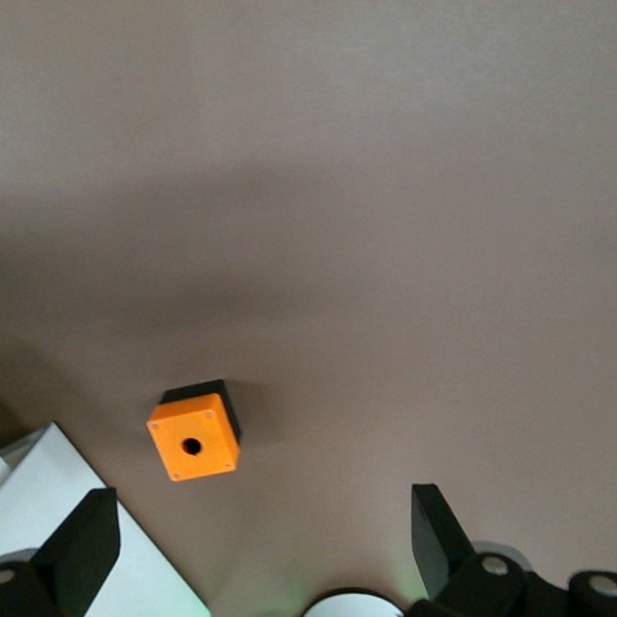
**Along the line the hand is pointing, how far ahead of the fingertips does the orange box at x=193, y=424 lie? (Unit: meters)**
0.334 metres or so.

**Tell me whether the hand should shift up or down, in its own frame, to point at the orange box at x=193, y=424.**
Shift down.

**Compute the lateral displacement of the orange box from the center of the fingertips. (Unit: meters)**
0.092 metres left.

